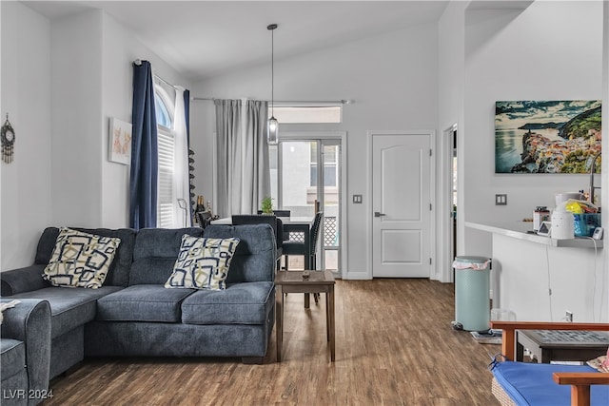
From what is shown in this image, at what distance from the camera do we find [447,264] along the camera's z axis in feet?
20.5

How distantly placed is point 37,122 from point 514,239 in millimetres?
3983

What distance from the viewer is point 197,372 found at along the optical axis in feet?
10.0

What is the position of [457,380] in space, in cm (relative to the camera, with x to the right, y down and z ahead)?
(94, 109, 290)

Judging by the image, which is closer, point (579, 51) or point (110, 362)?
point (110, 362)

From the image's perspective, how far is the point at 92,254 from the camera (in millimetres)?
3623

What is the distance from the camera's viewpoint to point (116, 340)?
318 cm

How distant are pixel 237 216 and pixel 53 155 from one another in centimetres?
171

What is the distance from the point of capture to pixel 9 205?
11.7 ft

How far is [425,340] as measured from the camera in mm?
3715

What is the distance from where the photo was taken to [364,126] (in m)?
6.48

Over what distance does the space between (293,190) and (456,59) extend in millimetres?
2682

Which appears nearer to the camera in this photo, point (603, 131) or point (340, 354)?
point (603, 131)

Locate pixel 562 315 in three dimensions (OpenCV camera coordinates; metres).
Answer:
(1.62, 0.70, 2.97)

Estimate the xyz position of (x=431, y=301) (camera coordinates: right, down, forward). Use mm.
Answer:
(1374, 1070, 5117)

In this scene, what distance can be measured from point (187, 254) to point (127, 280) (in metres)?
0.55

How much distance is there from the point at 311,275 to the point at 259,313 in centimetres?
55

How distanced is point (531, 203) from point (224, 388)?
11.7ft

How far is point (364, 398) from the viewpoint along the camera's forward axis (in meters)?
2.64

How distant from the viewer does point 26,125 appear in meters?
3.79

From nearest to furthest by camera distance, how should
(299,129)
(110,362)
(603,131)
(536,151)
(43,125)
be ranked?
(603,131), (110,362), (43,125), (536,151), (299,129)

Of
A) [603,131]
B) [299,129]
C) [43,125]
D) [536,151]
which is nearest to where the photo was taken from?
[603,131]
